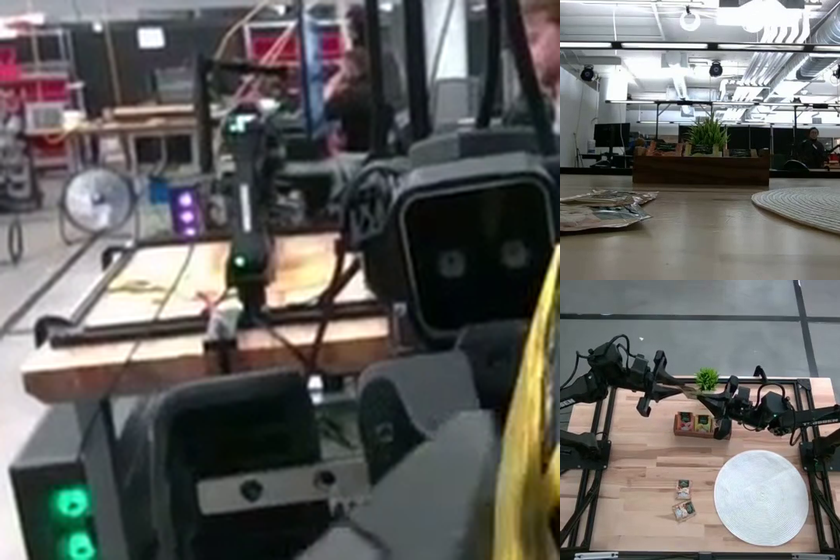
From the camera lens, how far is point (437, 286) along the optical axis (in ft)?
0.845

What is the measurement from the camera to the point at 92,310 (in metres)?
2.332

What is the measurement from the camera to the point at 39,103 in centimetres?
619.9

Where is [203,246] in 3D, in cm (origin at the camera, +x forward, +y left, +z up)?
(299.9, 23.2, 10.8)

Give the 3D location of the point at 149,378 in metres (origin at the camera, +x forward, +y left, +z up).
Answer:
(1.860, 0.250, -0.200)

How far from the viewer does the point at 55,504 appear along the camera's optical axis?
7.058 feet

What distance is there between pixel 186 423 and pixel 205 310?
6.220ft

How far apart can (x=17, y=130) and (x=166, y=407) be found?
6234mm

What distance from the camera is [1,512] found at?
323.2cm

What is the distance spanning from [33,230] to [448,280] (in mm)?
6556

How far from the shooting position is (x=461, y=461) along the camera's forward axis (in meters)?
0.087

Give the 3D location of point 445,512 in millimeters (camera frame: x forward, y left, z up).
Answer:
(75, -15, -21)

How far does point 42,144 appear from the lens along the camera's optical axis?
6308 mm

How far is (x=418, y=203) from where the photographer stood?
0.827 ft

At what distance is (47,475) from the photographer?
2.144 meters
